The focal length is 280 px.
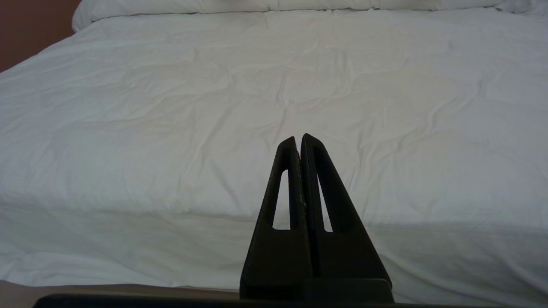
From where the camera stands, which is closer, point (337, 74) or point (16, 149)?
point (16, 149)

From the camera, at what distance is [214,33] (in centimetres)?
94.8

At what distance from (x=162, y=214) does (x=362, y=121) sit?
1.351 feet

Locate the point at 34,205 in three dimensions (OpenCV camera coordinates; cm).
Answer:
(-42.0, 8.4, 48.5)

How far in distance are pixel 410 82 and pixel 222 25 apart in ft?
2.253

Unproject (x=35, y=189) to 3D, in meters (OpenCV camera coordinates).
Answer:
(-0.411, 0.054, 0.477)

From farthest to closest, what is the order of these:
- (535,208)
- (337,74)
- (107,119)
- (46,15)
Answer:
(46,15) → (337,74) → (107,119) → (535,208)

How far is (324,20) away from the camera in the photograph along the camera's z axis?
3.325 feet

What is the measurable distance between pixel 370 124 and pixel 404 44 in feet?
1.498

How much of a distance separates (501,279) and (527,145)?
24.2cm

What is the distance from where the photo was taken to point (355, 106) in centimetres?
59.6

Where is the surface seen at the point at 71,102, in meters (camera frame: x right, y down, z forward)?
(-0.464, -0.129, 0.636)

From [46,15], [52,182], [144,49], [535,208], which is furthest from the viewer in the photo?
[46,15]

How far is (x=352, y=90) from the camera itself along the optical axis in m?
0.648

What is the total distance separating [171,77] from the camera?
2.350 ft

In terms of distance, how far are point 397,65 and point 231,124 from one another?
49.1 centimetres

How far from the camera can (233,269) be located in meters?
0.526

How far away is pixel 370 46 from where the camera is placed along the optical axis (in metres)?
0.839

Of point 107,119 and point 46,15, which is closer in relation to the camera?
point 107,119

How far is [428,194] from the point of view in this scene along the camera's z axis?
43.2cm

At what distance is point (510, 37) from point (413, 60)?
1.285ft

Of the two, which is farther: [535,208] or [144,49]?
[144,49]

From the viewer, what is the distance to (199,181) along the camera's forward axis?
0.464 meters
